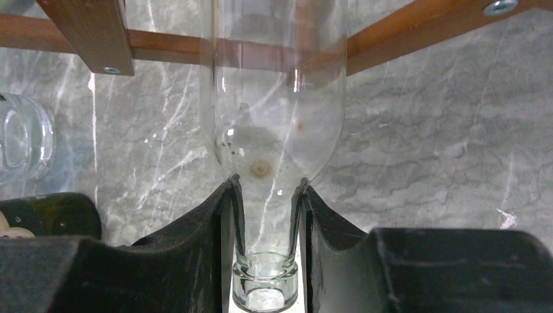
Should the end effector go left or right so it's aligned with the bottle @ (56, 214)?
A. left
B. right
A
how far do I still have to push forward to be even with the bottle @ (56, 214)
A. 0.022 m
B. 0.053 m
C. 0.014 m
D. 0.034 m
D
